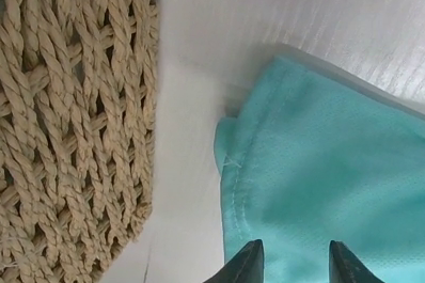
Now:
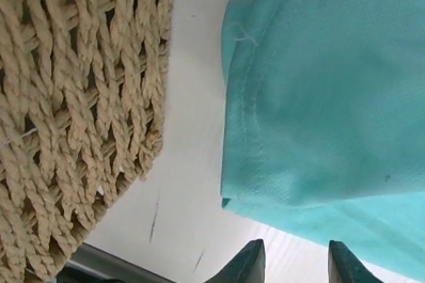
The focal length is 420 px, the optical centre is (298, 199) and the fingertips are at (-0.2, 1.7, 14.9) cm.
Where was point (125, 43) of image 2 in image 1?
[116, 145]
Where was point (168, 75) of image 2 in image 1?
[154, 156]
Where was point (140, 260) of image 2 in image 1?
out of view
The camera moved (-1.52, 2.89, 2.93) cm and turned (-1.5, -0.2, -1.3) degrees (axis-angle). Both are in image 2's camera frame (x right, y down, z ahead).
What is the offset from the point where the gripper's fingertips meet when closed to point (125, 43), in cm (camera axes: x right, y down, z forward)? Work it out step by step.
Same point in image 1: (116, 145)
Lens distortion: small
Without the rotation = (116, 145) rotated by (1.5, 0.2, 1.3) degrees = (118, 130)
Shift in y = 130 - 43 = 87 px
Pixels from centre = 130 - 199 = -69 px
Depth = (focal length × move down - pixels from centre × move ahead) / shift = (420 × 2.89 - (-69) × 2.93) / 87 = (1213.8 - (-202.17)) / 87 = 1415.97 / 87 = 16.3 cm
Right of the camera = (x - centre x) × depth / focal length = (125 - 298) × 16.3 / 420 = -6.7 cm
Down from the camera = (y - centre y) × depth / focal length = (43 - 199) × 16.3 / 420 = -6.1 cm
From the fingertips = (right, down, depth) - fingertips = (-6.7, -6.1, 16.3) - (-0.2, 1.7, 14.9) = (-6.5, -7.8, 1.4) cm
Is that point where the fingertips would close? no
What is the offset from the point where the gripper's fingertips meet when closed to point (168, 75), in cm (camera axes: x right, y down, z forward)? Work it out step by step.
Same point in image 1: (154, 156)
Lens distortion: small
Without the rotation = (154, 156) rotated by (1.5, 0.2, 1.3) degrees = (156, 142)
Shift in y = 142 - 75 = 67 px
Pixels from centre = 142 - 199 = -57 px
Depth = (focal length × move down - pixels from centre × move ahead) / shift = (420 × 2.89 - (-57) × 2.93) / 67 = (1213.8 - (-167.01)) / 67 = 1380.81 / 67 = 20.6 cm
Right of the camera = (x - centre x) × depth / focal length = (168 - 298) × 20.6 / 420 = -6.4 cm
Down from the camera = (y - centre y) × depth / focal length = (75 - 199) × 20.6 / 420 = -6.1 cm
From the fingertips = (right, down, depth) - fingertips = (-6.4, -6.1, 20.6) - (-0.2, 1.7, 14.9) = (-6.2, -7.8, 5.7) cm
Is that point where the fingertips would close? no
